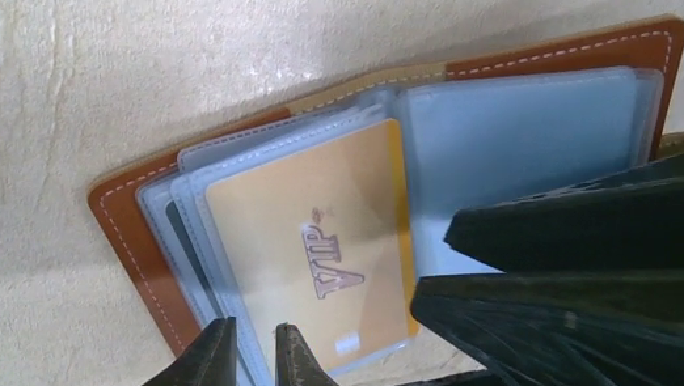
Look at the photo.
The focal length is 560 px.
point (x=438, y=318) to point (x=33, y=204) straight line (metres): 0.108
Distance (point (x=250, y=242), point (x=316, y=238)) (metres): 0.019
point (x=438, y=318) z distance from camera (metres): 0.142
